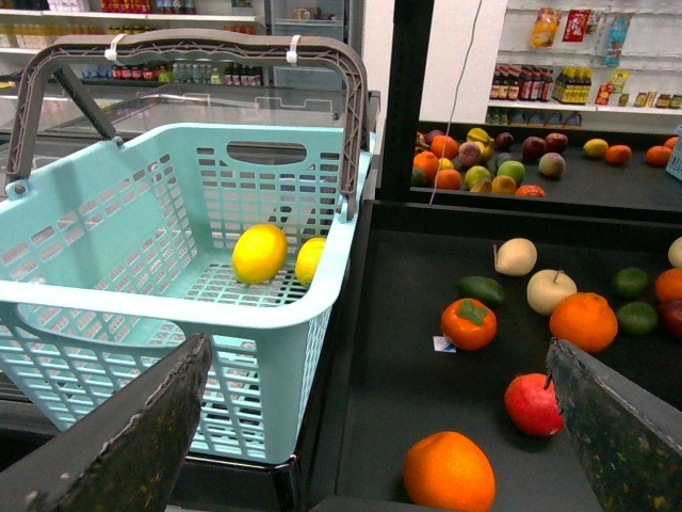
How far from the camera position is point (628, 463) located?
76 millimetres

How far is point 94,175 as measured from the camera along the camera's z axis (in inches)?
16.36

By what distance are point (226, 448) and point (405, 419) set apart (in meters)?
0.295

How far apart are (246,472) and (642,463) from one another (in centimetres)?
33.3

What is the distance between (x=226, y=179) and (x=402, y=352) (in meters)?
0.373

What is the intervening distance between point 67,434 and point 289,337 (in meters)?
0.174

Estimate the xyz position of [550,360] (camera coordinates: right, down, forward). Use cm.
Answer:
(5.0, 2.4, 10.0)

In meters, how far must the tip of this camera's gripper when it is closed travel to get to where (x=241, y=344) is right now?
0.167

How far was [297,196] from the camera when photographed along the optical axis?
22.66 inches

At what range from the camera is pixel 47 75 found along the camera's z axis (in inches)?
13.87

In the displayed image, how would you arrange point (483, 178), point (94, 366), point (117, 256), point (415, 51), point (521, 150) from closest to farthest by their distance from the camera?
point (94, 366) → point (117, 256) → point (415, 51) → point (483, 178) → point (521, 150)

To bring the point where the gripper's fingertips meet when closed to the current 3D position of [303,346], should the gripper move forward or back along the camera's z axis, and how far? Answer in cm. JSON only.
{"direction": "forward", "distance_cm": 15.2}

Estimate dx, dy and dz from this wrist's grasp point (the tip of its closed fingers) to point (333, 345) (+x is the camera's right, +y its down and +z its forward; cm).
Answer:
(-1.8, 8.8, 44.9)

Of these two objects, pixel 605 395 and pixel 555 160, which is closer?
pixel 605 395

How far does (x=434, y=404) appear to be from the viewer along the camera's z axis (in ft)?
1.931

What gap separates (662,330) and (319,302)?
78.1 centimetres

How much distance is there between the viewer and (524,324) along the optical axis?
743mm

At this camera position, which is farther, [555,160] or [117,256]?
[555,160]

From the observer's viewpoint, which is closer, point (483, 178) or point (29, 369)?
point (29, 369)

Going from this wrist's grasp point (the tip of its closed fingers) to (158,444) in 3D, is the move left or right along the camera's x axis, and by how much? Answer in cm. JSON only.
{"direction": "left", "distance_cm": 4.2}

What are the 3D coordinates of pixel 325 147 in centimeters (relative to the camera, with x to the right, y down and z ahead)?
(-1.9, -14.2, 53.6)

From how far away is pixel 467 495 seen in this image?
416 mm

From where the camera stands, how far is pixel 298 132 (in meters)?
0.535

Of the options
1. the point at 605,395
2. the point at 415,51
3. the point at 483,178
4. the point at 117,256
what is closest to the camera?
the point at 605,395

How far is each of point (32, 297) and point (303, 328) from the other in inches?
5.77

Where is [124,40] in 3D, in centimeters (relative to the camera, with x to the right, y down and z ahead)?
(-16.7, -17.0, 32.5)

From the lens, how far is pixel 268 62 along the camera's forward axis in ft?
1.044
